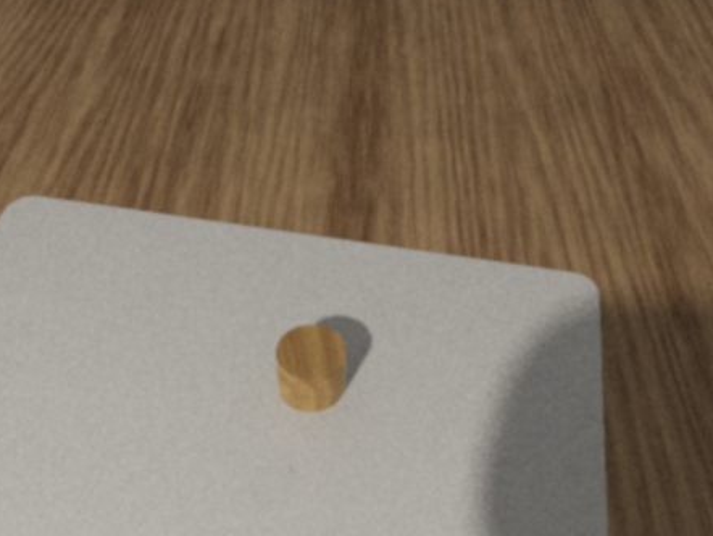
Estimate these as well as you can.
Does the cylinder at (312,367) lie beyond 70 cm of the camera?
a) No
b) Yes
a) No
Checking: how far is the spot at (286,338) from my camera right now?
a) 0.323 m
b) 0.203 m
a) 0.323 m
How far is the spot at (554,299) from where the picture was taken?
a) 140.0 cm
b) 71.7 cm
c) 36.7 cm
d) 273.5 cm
c) 36.7 cm
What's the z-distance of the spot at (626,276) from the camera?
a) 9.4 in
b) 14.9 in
b) 14.9 in
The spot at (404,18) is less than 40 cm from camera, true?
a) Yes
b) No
b) No
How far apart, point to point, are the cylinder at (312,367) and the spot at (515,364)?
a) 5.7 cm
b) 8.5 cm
b) 8.5 cm
